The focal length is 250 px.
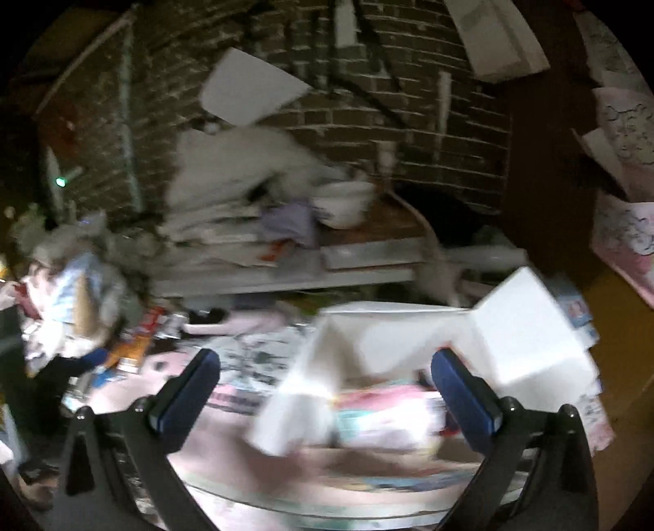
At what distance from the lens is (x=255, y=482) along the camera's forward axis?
21.0 centimetres

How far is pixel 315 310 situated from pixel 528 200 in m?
0.57

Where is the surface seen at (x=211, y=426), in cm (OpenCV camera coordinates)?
(-15.8, 20.5, 27.0)

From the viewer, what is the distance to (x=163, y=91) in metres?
0.51

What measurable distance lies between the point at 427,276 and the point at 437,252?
41 millimetres

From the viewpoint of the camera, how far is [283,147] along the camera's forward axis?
48.6 centimetres

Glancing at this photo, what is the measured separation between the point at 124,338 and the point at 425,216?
0.64m

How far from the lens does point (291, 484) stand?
0.21 meters

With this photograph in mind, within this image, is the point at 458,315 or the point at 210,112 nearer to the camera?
the point at 458,315

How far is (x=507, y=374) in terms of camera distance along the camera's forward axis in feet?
0.50

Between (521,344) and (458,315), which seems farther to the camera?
(458,315)

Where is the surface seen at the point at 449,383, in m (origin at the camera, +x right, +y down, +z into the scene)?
(0.051, 0.044, 0.087)

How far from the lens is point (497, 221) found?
619mm

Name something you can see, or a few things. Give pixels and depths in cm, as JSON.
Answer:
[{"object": "pink packet", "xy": [384, 413], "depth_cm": 17.3}, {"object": "box", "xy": [413, 351], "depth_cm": 26.0}]

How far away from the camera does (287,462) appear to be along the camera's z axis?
0.24 metres

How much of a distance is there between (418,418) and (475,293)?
275 millimetres

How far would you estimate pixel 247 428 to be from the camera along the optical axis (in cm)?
27.4

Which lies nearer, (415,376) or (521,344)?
(521,344)
